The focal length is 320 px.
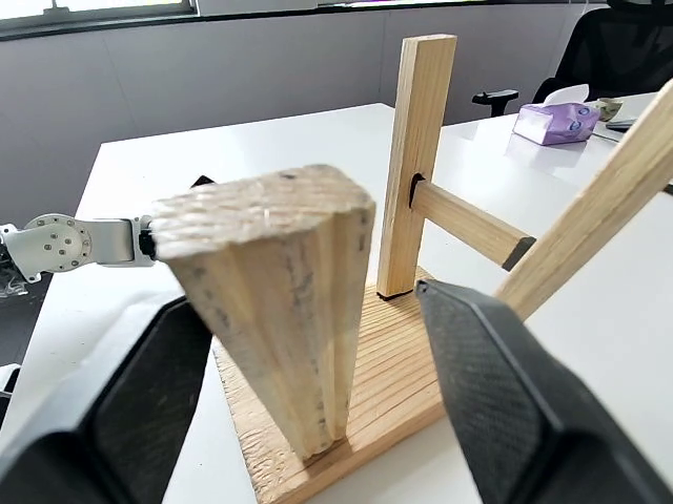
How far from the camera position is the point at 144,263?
1.181 feet

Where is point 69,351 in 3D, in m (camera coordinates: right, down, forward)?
(-0.251, 0.080, 0.311)

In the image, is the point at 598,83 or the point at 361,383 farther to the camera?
the point at 598,83

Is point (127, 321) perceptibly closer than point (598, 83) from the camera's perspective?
Yes

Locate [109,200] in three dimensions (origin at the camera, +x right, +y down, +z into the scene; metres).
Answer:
(-0.373, -0.119, 0.548)

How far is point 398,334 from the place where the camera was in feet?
0.93

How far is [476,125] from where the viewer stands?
2.566ft

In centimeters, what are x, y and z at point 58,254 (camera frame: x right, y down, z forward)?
(-26.7, -1.5, 31.7)

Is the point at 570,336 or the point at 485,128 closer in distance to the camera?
the point at 570,336

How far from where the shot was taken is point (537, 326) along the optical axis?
1.029 feet

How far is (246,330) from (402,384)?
19.7 cm

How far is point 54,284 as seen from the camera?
388mm

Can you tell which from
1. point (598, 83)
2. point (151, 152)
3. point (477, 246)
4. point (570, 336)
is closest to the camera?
point (477, 246)

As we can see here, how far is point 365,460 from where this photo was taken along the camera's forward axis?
0.22 metres

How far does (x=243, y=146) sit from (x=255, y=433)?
0.66 metres

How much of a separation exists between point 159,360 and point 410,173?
0.700 ft

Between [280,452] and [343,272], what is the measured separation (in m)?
0.18

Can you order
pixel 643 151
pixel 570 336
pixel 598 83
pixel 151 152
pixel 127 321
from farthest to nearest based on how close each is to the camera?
pixel 598 83 > pixel 151 152 > pixel 570 336 > pixel 643 151 > pixel 127 321

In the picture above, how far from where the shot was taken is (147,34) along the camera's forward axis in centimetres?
112.4

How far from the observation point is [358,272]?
0.09m

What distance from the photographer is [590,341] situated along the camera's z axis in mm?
297

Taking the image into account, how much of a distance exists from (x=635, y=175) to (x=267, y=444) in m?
0.24

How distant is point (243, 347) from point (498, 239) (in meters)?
0.17
